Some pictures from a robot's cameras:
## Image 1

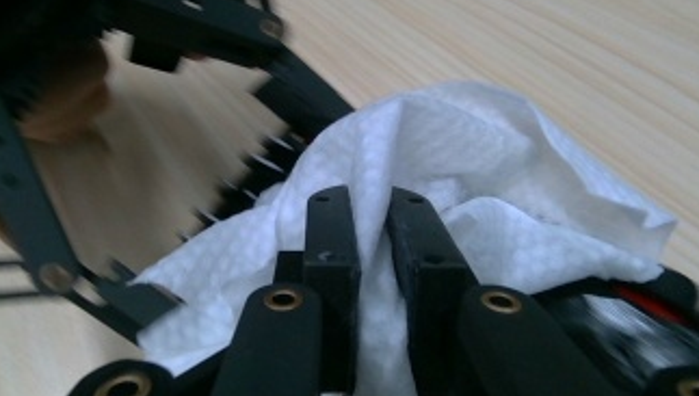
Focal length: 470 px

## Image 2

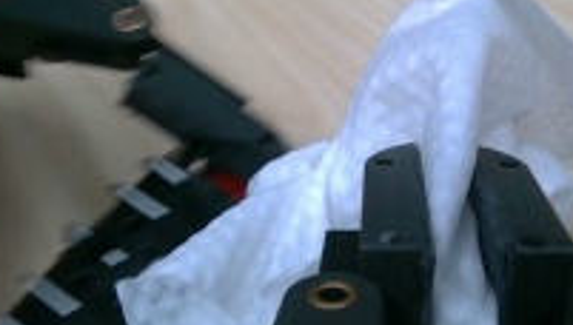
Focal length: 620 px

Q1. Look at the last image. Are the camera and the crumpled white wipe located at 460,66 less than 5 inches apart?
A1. Yes

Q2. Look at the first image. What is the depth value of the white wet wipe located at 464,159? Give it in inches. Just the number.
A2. 4.2

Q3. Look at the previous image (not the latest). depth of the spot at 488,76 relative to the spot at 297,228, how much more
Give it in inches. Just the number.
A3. 4.4

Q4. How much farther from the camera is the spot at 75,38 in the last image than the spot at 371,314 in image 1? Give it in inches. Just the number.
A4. 1.7

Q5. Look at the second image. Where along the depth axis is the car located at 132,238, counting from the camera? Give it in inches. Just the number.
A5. 5.0

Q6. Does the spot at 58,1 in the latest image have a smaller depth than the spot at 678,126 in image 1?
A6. Yes

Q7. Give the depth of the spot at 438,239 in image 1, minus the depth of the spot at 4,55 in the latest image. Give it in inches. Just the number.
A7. -1.9

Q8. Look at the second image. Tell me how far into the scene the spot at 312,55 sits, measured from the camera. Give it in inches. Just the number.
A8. 8.1

